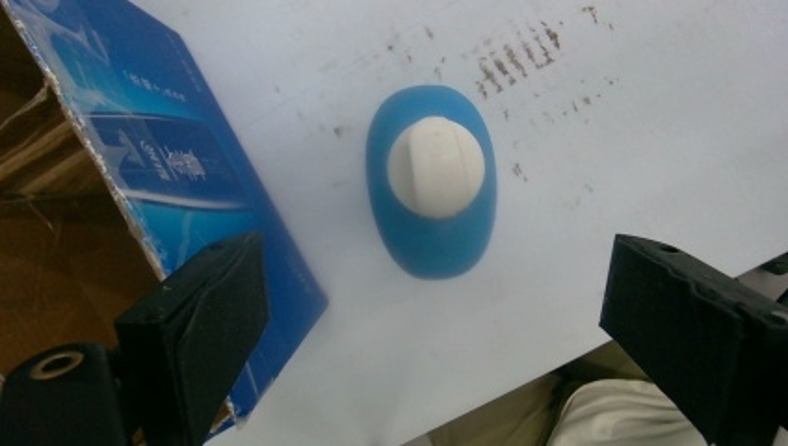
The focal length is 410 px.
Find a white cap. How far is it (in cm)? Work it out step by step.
Pixel: (437, 168)
Edge pixels: (414, 211), (458, 123)
Span in the image = √((458 − 414)² + (211 − 123)²) = 98 px
Actual span ≈ 3.2 cm
Distance = focal length × actual span ÷ span in the image = 410 × 3.2 ÷ 98 = 13.4 cm
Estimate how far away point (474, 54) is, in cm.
31.1
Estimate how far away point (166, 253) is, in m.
0.169
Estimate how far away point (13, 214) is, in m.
0.221
